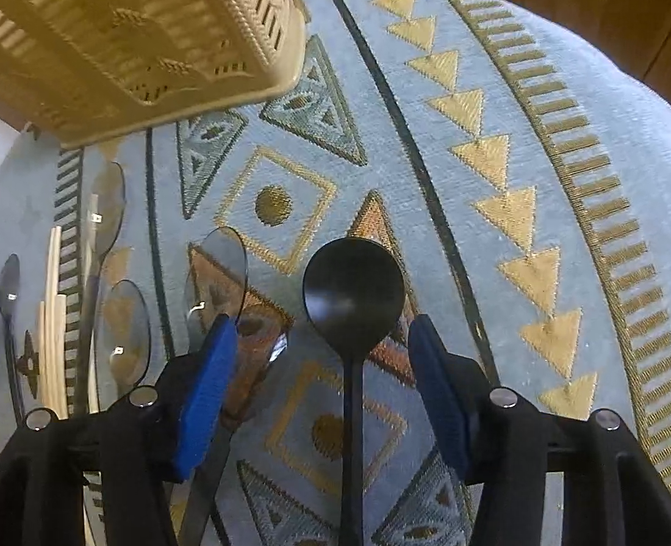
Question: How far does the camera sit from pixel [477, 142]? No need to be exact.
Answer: 17 cm

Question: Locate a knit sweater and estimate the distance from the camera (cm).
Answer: Not visible

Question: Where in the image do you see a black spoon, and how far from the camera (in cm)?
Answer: [352, 292], 14 cm

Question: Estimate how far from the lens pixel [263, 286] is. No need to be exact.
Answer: 18 cm

